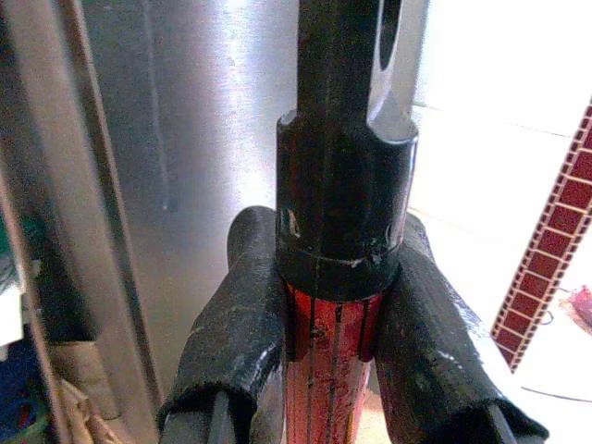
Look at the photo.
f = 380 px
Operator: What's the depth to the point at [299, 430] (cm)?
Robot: 10.0 cm
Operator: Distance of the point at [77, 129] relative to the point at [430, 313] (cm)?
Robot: 41.6 cm
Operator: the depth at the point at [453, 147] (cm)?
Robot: 78.3 cm
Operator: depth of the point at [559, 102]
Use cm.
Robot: 63.2 cm
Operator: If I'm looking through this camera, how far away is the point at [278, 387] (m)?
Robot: 0.063 m
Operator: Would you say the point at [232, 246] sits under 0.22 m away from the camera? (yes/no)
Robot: yes
